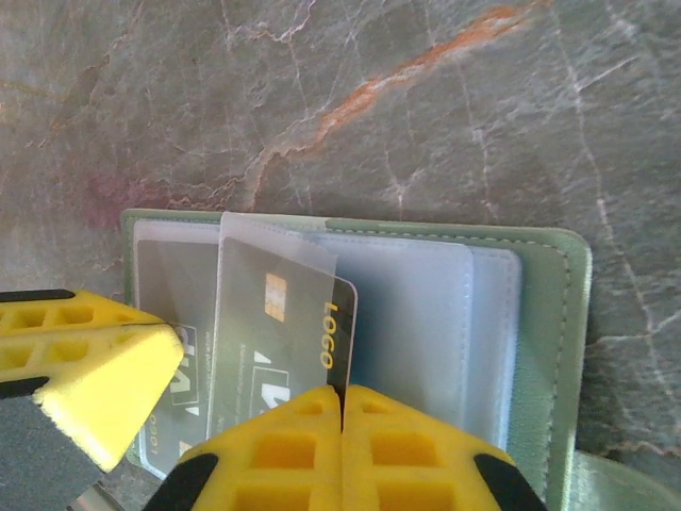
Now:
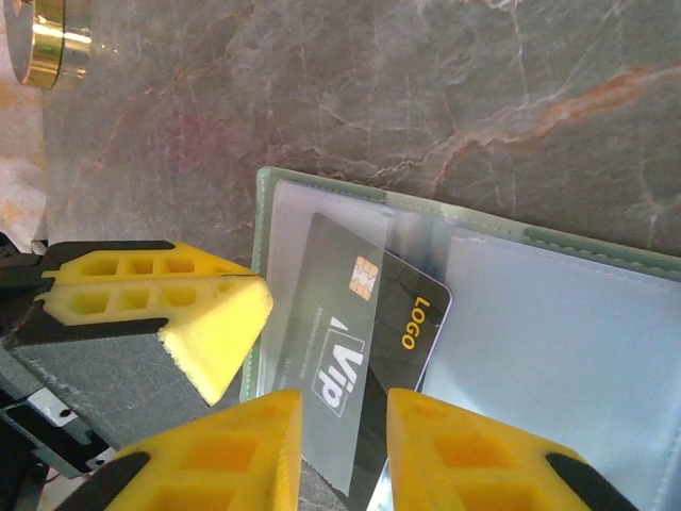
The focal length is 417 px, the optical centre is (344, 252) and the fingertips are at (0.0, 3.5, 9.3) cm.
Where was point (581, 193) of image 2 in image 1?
[352, 185]
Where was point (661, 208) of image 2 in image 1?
[403, 188]
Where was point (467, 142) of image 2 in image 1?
[272, 154]
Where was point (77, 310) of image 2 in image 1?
out of view
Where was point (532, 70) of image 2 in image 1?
[307, 88]
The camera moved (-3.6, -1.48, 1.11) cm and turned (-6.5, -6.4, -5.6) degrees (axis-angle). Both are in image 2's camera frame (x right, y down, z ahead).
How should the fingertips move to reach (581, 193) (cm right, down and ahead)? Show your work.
Match in image 1: (352, 185)
Lens distortion: small
With the camera's turn undone = (352, 185) rotated by (6.5, 6.4, 5.6) degrees = (409, 138)
Shift in x = 409 - 581 = -172 px
Pixels from centre = 409 - 344 = 65 px
Depth = (focal length * move right - pixels from centre * move ahead) / shift = (417 * (-3.6) - 65 * 1.11) / (-172) = (-1501.2 - 72.15) / (-172) = -1573.35 / (-172) = 9.1 cm
Right of the camera = (x - centre x) * depth / focal length = (581 - 344) * 9.1 / 417 = 5.2 cm
Down from the camera = (y - centre y) * depth / focal length = (193 - 252) * 9.1 / 417 = -1.3 cm
Offset = (right, down, depth) - fingertips = (5.2, -1.3, 9.1) - (0.0, 3.5, 9.3) = (5.2, -4.8, -0.2) cm
If I closed now, would that point be between the fingertips? no
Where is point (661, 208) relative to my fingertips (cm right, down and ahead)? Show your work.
Match in image 1: (403, 188)
Lens distortion: small
With the camera's turn undone = (403, 188) rotated by (6.5, 6.4, 5.6) degrees = (462, 145)
Shift in x = 462 - 661 = -199 px
Pixels from centre = 462 - 344 = 118 px
Depth = (focal length * move right - pixels from centre * move ahead) / shift = (417 * (-3.6) - 118 * 1.11) / (-199) = (-1501.2 - 130.98) / (-199) = -1632.18 / (-199) = 8.2 cm
Right of the camera = (x - centre x) * depth / focal length = (661 - 344) * 8.2 / 417 = 6.2 cm
Down from the camera = (y - centre y) * depth / focal length = (208 - 252) * 8.2 / 417 = -0.9 cm
Offset = (right, down, depth) - fingertips = (6.2, -0.9, 8.2) - (0.0, 3.5, 9.3) = (6.2, -4.4, -1.1) cm
If I closed now, would that point be between the fingertips? no
